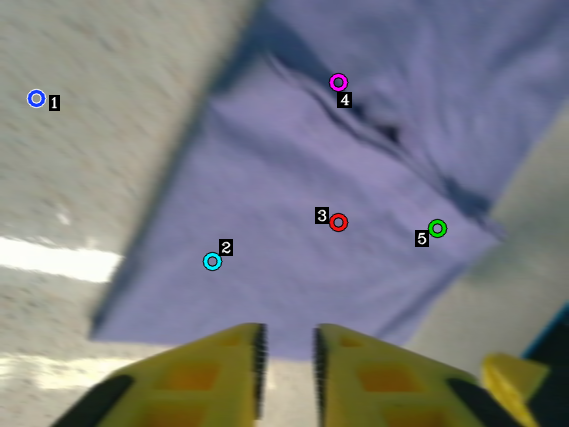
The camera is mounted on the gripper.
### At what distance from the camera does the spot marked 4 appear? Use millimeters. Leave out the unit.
203

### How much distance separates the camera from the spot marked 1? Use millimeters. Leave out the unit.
144

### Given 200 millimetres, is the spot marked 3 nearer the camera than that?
No.

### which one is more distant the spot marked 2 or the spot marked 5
spot marked 5

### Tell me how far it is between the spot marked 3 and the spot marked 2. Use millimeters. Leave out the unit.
97

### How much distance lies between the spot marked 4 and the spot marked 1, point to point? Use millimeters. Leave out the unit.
151

